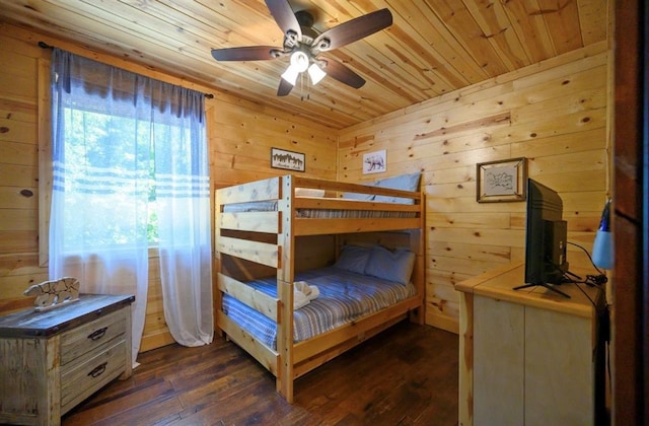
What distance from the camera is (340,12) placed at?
5.15ft

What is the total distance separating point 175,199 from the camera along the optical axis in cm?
225

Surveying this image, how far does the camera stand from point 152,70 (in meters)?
2.18

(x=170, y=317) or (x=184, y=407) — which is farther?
(x=170, y=317)

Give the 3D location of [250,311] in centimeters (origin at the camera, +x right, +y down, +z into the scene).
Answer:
(-56, 75, 201)

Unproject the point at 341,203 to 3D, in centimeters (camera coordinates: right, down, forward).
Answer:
(12, -7, 192)

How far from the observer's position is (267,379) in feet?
6.00

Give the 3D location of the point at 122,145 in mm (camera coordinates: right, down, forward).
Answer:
(-1531, -510, 2016)

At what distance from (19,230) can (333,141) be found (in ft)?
10.0

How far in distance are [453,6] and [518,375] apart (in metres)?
1.88

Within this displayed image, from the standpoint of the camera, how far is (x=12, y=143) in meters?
1.71

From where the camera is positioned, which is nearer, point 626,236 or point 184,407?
point 626,236

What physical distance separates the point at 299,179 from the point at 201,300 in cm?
152

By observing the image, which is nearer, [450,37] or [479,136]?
[450,37]

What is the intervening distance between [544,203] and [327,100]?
87.2 inches

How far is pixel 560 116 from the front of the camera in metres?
2.01

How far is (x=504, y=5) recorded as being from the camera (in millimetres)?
1506

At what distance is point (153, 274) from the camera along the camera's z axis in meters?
2.25

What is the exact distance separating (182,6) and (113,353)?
7.21ft

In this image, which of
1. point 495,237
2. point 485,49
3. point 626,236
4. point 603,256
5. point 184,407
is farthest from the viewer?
point 495,237

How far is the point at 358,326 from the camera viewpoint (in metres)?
2.05

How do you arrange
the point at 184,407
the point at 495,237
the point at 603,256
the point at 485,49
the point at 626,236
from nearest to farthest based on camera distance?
the point at 626,236
the point at 603,256
the point at 184,407
the point at 485,49
the point at 495,237

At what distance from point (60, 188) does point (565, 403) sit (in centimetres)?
288
